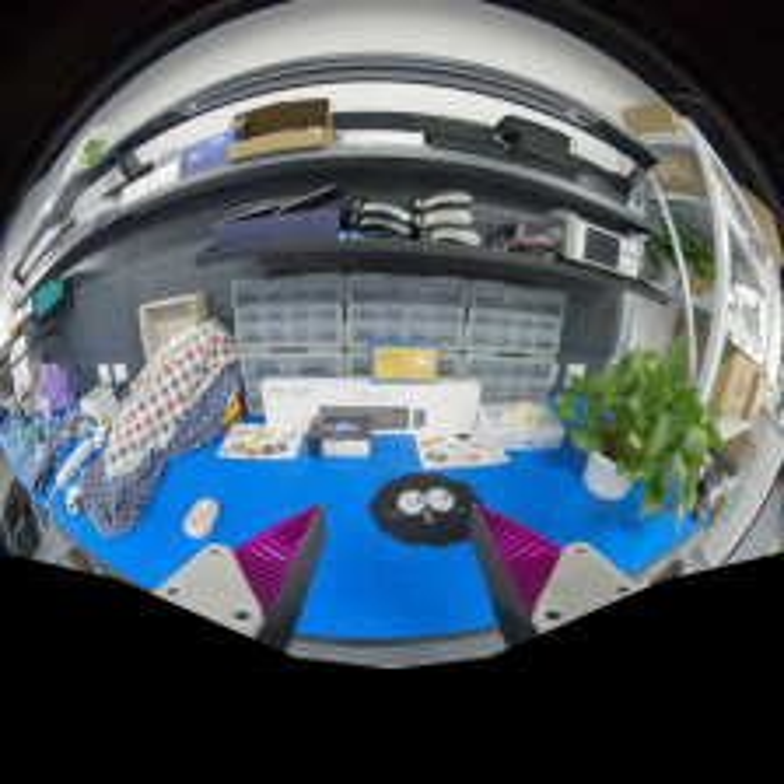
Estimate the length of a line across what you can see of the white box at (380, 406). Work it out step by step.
True span ≈ 53.2 cm
Edges: (267, 406), (477, 406)
Span in pixels = 477 - 267 = 210 px
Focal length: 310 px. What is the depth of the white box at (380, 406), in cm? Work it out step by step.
Distance from the camera = focal length · true span / span in pixels = 310 · 53.2 / 210 = 78.5 cm
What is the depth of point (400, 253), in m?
0.801
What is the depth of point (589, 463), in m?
0.584
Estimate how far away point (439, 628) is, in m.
0.328
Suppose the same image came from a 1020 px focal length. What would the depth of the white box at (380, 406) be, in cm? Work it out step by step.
Distance from the camera = focal length · true span / span in pixels = 1020 · 53.2 / 210 = 258.4 cm
